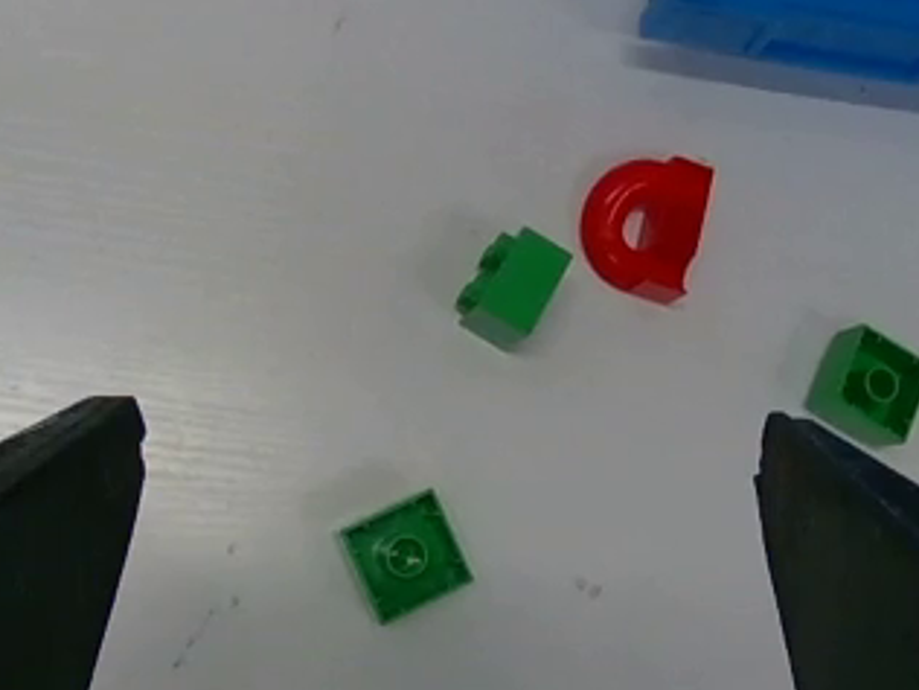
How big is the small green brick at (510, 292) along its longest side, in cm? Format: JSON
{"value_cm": 3.7}
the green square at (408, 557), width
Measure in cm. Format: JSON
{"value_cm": 3.3}
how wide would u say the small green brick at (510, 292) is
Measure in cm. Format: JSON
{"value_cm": 2.5}
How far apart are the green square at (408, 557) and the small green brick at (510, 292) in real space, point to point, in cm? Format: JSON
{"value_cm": 8.9}
